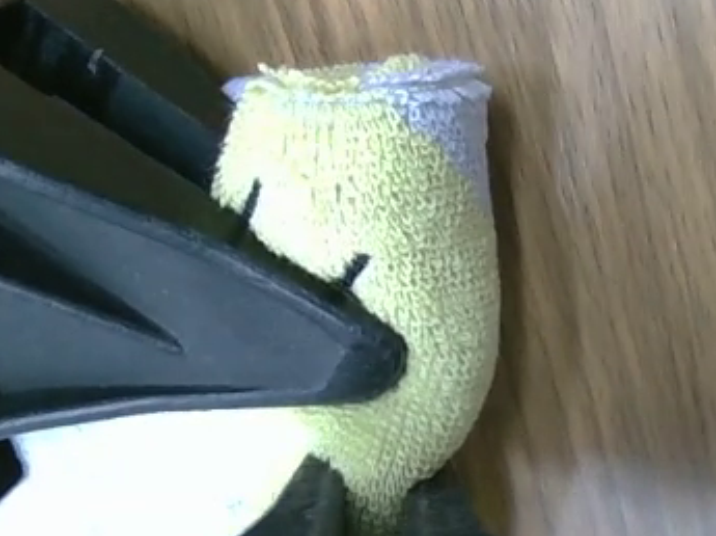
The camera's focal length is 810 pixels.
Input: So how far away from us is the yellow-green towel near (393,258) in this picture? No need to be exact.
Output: Close to 11 cm.
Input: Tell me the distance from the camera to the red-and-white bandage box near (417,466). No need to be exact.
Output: This photo doesn't show any red-and-white bandage box.
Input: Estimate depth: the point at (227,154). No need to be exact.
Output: Maybe 12 cm.
